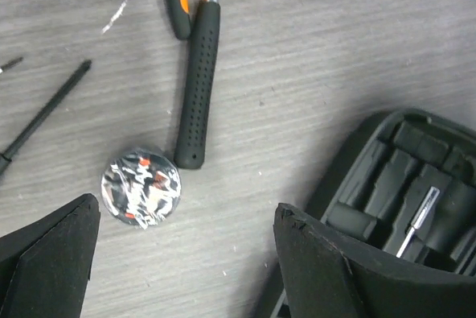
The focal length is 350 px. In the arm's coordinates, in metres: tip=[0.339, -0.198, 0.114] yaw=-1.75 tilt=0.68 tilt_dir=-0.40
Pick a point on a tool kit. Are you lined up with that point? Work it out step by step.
Tool kit: at (421, 192)
Going straight down, the gripper lands at: (166, 167)
Offset right in the picture ≈ 0.196 m
Offset up in the picture ≈ -0.027 m
Picture right, in the arm's axes = (cos(yaw), sin(yaw)) = (cos(-1.75), sin(-1.75)) = (-0.178, -0.984)
Picture up, in the arm's axes = (-sin(yaw), cos(yaw)) = (0.984, -0.178)
Move = offset right × picture right + offset up × picture up = 0.196 × (-0.178, -0.984) + (-0.027) × (0.984, -0.178) = (-0.061, -0.188) m
Goal = tip + move = (0.339, -0.198) + (-0.061, -0.188) = (0.278, -0.386) m
Distance to move = √((-0.061)² + (-0.188)²) = 0.198 m
Lined up (within 0.02 m)? 0.198 ≥ 0.02, so no
